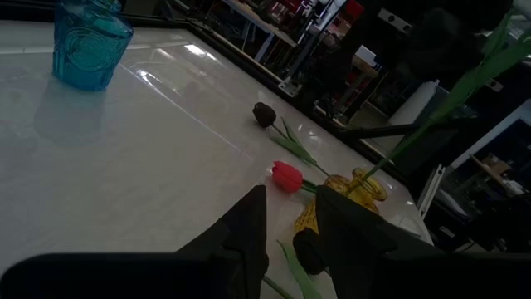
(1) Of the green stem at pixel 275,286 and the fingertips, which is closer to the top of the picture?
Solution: the fingertips
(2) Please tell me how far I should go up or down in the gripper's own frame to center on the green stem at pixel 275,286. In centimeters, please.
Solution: 14.3 centimeters down
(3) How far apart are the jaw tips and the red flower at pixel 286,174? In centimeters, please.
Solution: approx. 25.9 centimeters
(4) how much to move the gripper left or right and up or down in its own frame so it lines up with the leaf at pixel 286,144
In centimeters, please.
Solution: 2.3 centimeters right, then 9.8 centimeters down
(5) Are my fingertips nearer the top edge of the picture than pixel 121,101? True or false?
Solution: false
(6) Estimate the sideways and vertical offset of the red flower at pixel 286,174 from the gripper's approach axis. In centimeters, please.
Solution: 1.5 centimeters right, then 9.9 centimeters down
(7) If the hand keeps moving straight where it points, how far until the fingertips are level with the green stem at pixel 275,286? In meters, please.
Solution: approx. 0.091 meters
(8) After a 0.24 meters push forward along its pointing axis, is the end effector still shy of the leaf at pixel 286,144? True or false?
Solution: true
